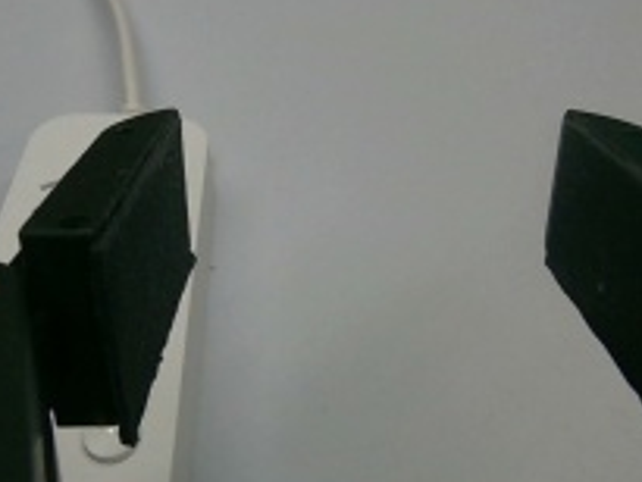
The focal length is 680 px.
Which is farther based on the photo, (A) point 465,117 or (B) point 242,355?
(A) point 465,117

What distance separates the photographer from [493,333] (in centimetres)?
25.0

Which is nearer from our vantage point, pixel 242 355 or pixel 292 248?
pixel 242 355

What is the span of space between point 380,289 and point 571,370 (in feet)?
0.24

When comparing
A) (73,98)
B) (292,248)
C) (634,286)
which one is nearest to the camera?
(634,286)

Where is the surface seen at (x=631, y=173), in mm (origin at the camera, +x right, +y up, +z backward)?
(41, 9, -89)

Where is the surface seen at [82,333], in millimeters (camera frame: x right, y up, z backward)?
(-27, -11, -79)

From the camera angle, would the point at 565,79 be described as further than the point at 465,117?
Yes

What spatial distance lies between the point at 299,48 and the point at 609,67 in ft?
0.56

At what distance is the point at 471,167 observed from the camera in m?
0.31

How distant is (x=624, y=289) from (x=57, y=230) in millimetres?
72

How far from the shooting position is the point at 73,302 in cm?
7.8

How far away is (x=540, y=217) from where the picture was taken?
0.954 feet

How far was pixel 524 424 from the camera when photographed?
22.7 cm

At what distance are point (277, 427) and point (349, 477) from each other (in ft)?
0.09

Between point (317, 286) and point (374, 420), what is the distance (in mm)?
57

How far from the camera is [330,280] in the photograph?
0.26 meters

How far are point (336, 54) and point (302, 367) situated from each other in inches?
7.59

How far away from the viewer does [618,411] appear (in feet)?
0.76

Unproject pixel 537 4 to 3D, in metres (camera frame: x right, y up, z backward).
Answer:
(0.134, 0.147, -0.411)

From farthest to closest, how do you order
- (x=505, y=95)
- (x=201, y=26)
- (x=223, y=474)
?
(x=201, y=26) > (x=505, y=95) > (x=223, y=474)

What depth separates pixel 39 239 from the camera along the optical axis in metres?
0.07

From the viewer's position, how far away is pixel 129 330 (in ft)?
0.28
